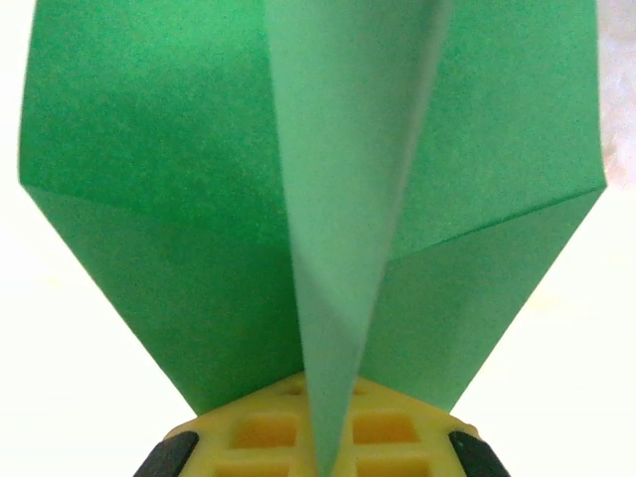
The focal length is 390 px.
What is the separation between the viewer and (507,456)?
0.19 metres

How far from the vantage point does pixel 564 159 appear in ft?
0.26

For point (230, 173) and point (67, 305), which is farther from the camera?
point (67, 305)

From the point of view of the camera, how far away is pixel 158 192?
0.177 feet

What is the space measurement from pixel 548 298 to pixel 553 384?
43 mm

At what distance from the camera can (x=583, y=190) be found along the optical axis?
8.1cm

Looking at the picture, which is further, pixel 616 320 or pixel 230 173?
pixel 616 320

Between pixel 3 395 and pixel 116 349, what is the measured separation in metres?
0.07

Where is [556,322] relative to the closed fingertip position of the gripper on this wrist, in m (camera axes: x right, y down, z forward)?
(0.112, 0.002, 0.090)

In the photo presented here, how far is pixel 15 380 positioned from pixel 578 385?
0.29m

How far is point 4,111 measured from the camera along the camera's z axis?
0.19m

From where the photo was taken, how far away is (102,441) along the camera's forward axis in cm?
20.9

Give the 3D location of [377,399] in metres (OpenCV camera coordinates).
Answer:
(0.011, 0.030, 0.074)

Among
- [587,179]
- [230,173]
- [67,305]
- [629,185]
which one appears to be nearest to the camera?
[230,173]

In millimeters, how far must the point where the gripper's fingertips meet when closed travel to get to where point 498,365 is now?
130

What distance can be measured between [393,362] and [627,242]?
16.1 centimetres

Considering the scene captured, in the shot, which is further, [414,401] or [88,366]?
[88,366]

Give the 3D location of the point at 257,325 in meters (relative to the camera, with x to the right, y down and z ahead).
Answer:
(-0.010, 0.014, 0.068)

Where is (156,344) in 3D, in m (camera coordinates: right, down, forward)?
(-0.026, 0.017, 0.064)

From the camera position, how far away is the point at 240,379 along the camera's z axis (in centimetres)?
7.4

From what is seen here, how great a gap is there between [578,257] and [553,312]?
0.091 feet

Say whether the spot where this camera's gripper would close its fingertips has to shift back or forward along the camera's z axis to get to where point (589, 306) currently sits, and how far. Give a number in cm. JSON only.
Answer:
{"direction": "forward", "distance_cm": 8.7}

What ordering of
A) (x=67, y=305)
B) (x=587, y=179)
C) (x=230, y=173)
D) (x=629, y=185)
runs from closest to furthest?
(x=230, y=173) → (x=587, y=179) → (x=629, y=185) → (x=67, y=305)

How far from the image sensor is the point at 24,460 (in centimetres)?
21.4

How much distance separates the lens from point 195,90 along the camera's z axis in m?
0.05

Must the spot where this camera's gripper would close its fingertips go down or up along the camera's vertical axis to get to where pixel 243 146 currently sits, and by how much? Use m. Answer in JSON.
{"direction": "up", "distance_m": 0.049}

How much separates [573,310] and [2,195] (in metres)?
0.28
